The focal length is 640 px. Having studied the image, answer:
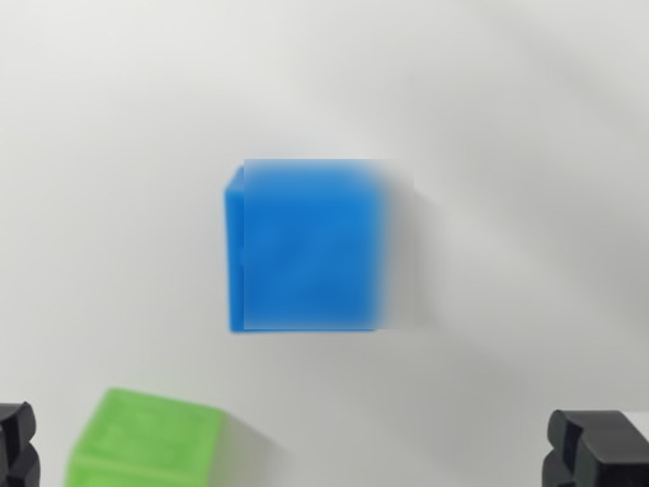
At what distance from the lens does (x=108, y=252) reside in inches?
10.84

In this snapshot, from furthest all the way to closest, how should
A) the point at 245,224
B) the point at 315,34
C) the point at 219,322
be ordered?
1. the point at 219,322
2. the point at 315,34
3. the point at 245,224

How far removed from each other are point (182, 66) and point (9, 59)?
0.068 m

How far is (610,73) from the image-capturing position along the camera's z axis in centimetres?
26.4

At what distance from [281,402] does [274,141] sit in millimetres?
120

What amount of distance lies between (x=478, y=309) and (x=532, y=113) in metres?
0.086

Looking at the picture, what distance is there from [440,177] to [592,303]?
0.090 meters

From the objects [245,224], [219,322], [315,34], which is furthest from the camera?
[219,322]

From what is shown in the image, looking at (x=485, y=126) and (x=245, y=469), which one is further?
(x=245, y=469)

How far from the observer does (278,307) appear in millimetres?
231

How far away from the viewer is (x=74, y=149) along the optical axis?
264mm

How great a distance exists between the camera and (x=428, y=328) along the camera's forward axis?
0.290m

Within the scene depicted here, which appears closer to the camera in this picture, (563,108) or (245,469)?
(563,108)

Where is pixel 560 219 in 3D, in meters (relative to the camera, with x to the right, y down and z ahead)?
(0.101, -0.010, 0.279)

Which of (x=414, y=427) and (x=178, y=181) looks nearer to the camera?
(x=178, y=181)

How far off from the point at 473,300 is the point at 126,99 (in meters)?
0.170

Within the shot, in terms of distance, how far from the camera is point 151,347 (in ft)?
0.942

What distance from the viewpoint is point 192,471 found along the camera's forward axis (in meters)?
0.253

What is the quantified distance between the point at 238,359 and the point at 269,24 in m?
0.144

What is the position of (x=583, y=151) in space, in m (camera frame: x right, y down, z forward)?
(0.107, -0.038, 0.272)

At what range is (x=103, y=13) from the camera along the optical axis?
0.251 m

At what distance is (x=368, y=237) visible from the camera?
226 millimetres

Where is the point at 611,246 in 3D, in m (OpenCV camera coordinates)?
(0.123, 0.001, 0.283)
